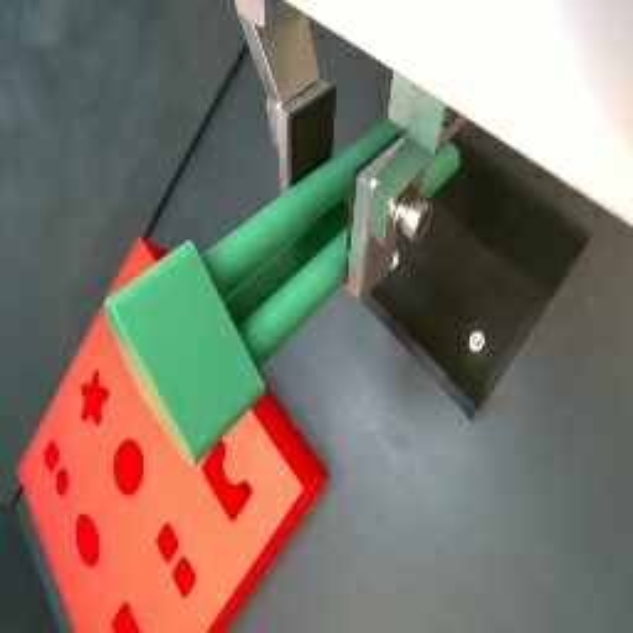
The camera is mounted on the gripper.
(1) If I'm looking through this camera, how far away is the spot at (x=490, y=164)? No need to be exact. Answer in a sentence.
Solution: From the viewpoint of this photo, the spot at (x=490, y=164) is 249 mm away.
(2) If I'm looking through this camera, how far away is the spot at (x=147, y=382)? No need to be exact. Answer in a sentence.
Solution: The spot at (x=147, y=382) appears at a camera distance of 107 mm.
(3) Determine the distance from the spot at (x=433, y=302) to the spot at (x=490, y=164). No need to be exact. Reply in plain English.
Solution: Straight-line distance, the spot at (x=433, y=302) to the spot at (x=490, y=164): 80 mm.
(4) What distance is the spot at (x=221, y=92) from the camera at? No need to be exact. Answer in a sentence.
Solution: Relative to the camera, the spot at (x=221, y=92) sits at a depth of 397 mm.
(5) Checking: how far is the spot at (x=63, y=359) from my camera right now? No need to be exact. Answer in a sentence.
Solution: From where the picture was taken, the spot at (x=63, y=359) is about 430 mm away.
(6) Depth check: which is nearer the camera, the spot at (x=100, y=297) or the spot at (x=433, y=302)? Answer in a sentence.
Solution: Comparing the spot at (x=100, y=297) and the spot at (x=433, y=302), the smaller distance from the camera belongs to the spot at (x=433, y=302).
